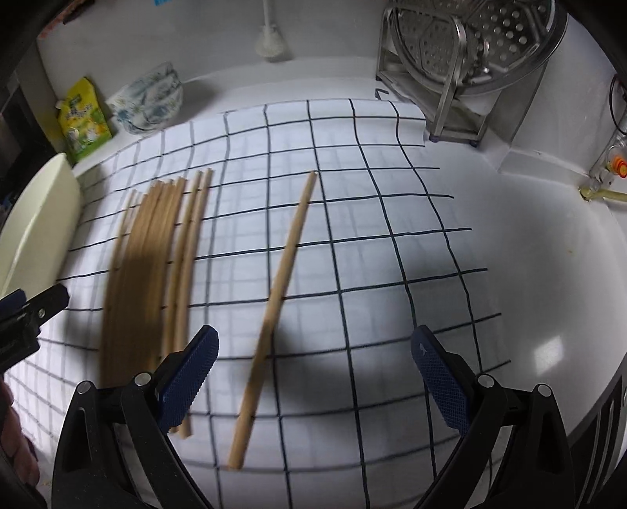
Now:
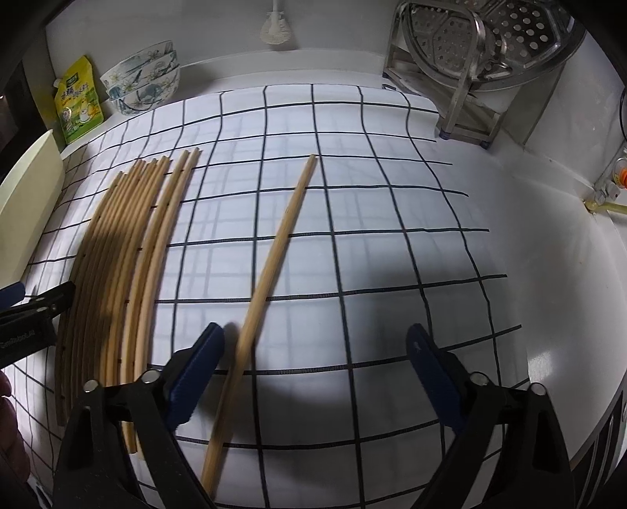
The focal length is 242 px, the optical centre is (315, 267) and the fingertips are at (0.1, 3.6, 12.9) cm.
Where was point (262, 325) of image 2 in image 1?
[278, 319]
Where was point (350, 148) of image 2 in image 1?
[345, 162]
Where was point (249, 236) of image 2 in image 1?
[263, 247]
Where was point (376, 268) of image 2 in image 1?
[369, 268]
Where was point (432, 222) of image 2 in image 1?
[417, 225]
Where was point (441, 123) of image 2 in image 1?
[430, 126]
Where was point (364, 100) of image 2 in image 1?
[356, 114]
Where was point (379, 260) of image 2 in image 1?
[371, 261]
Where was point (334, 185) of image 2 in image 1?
[332, 199]
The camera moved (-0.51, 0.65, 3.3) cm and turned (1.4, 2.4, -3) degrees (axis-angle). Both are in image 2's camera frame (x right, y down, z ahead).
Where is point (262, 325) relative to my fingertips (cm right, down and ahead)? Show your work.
Match in image 1: (278, 319)
Lens distortion: small
With the camera's turn undone = (278, 319) rotated by (-1.4, -2.4, 3) degrees = (264, 323)
Parallax in x = 264 - 262 = 2 px, too small to triangulate
Depth by eye: about 12.0 cm
Right of the camera = (x - centre x) * depth / focal length = (262 - 315) * 12.0 / 242 = -2.6 cm
Down from the camera = (y - centre y) * depth / focal length = (325 - 267) * 12.0 / 242 = 2.9 cm
From the fingertips = (right, down, depth) - fingertips = (-2.6, 2.9, 12.0) - (0.1, 3.6, 12.9) = (-2.7, -0.7, -0.9) cm
Between the fingers? maybe
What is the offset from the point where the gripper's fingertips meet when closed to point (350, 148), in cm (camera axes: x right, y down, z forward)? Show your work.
Match in image 1: (345, 162)
Lens distortion: too large to triangulate
Depth by eye: about 18.9 cm
Right of the camera: about 3.0 cm
Down from the camera: about -10.2 cm
From the fingertips = (right, down, depth) - fingertips = (3.0, -10.2, 18.9) - (0.1, 3.6, 12.9) = (2.9, -13.8, 6.0) cm
Between the fingers? no
